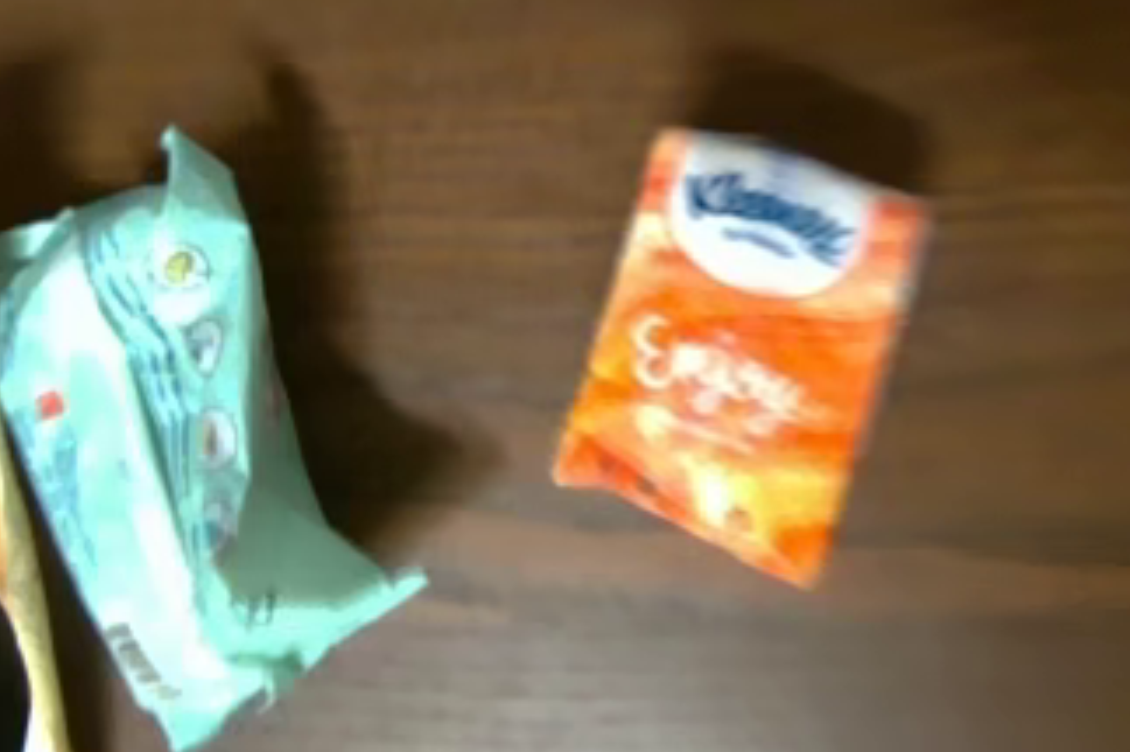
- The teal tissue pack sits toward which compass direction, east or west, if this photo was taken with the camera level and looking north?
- West.
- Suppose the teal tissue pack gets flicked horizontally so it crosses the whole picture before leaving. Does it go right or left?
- Right.
